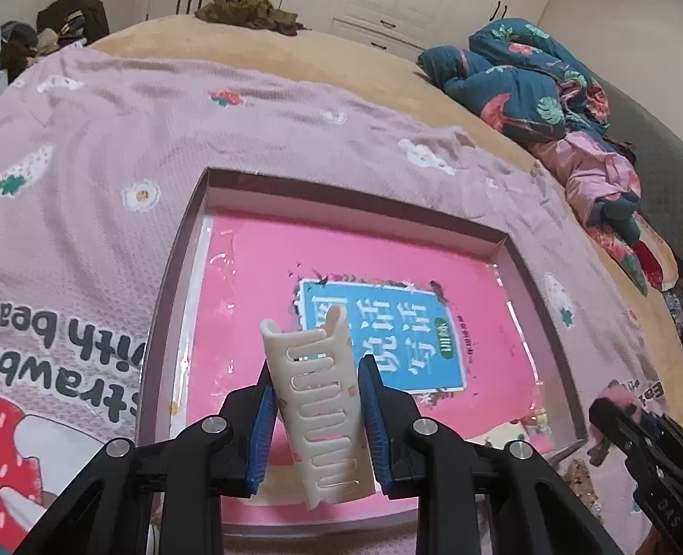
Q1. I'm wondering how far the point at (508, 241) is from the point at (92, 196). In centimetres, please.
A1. 39.4

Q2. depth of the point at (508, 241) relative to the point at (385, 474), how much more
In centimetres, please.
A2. 24.5

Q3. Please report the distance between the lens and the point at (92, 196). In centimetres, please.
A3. 19.3

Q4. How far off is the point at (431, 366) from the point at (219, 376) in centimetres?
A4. 14.4

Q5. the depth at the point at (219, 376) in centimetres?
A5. 16.5

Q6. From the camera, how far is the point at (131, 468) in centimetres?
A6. 5.4

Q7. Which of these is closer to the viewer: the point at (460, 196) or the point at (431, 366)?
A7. point at (431, 366)

